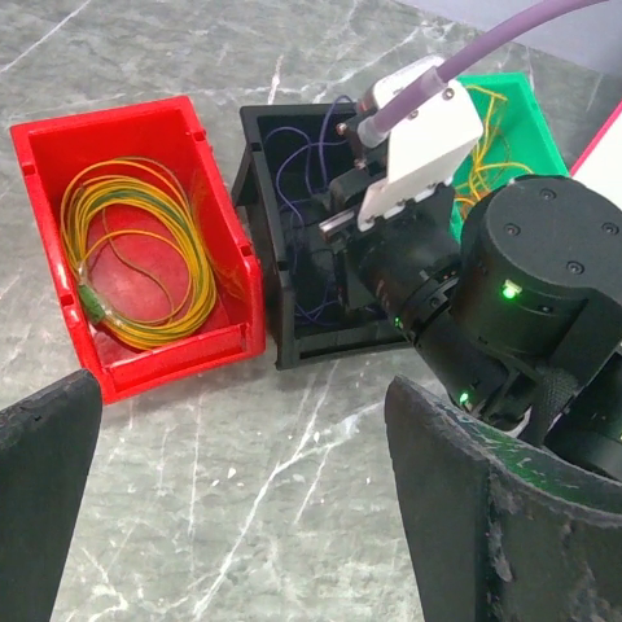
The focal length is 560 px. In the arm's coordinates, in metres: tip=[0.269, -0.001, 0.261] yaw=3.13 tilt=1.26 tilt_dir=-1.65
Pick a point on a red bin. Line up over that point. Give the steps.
Red bin: at (233, 279)
Spot straight below the gripper: (172, 469)
Error right in the picture: about 0.029 m
Error up in the picture: about 0.122 m
Picture right, in the arm's axes = (cos(yaw), sin(yaw)) = (cos(3.13), sin(3.13)) = (-1.000, 0.012)
Picture up, in the arm's axes = (-sin(yaw), cos(yaw)) = (-0.012, -1.000)
Move = error right * picture right + error up * picture up = 0.029 * (-1.000, 0.012) + 0.122 * (-0.012, -1.000) = (-0.030, -0.122) m
Target = tip + move = (0.269, -0.001) + (-0.030, -0.122) = (0.239, -0.123) m
Distance to move = sqrt((-0.030)^2 + (-0.122)^2) = 0.126 m
Lined up already (within 0.02 m)? 0.126 >= 0.02, so no
